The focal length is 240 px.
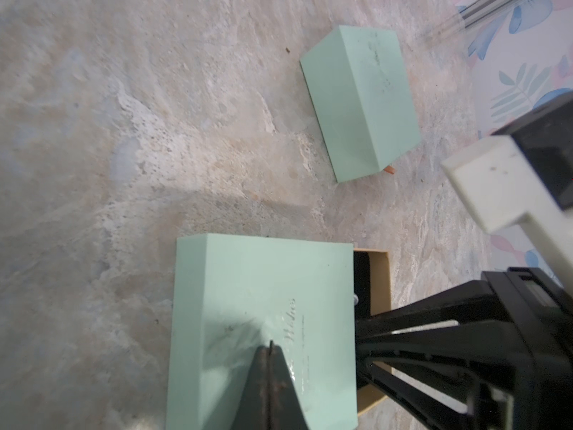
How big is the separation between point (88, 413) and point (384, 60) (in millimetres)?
259

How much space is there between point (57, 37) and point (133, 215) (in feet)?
0.229

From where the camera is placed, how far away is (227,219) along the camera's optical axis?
12.7 cm

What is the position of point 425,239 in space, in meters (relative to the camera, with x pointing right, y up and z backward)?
(0.172, -0.029, -0.313)

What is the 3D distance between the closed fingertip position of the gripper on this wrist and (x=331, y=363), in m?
0.038

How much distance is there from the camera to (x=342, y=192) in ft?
0.657

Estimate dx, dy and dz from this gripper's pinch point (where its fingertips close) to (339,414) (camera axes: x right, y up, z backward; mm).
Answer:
(32, -38, -22)

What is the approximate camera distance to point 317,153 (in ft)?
0.597

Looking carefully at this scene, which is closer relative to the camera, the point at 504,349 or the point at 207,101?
the point at 504,349

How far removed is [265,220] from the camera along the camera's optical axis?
5.67 inches

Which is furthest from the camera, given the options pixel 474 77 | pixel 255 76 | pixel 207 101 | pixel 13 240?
pixel 474 77

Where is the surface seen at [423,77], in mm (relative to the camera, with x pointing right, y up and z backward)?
(195, 185, -362)

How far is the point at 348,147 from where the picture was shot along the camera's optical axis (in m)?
0.181

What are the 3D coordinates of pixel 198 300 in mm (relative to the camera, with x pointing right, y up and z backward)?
(-31, -28, -82)

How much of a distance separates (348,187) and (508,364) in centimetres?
13.7

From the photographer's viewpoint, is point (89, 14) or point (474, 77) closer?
point (89, 14)

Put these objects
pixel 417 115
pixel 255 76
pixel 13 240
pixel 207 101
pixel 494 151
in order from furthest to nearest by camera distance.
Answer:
1. pixel 417 115
2. pixel 255 76
3. pixel 207 101
4. pixel 494 151
5. pixel 13 240

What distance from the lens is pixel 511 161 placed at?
9.3 centimetres

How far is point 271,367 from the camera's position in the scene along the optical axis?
0.079 metres

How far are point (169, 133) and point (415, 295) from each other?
0.937 feet

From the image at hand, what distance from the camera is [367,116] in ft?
0.551

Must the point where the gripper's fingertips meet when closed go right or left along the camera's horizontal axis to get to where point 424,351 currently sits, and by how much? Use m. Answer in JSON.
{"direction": "right", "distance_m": 0.071}

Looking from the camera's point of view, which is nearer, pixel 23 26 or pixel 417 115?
pixel 23 26

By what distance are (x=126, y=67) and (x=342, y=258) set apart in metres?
0.132

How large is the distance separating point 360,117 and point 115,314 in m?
0.173

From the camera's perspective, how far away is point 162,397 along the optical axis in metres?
0.098

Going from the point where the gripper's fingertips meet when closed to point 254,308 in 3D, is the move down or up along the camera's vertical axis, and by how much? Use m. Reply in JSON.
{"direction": "up", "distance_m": 0.018}
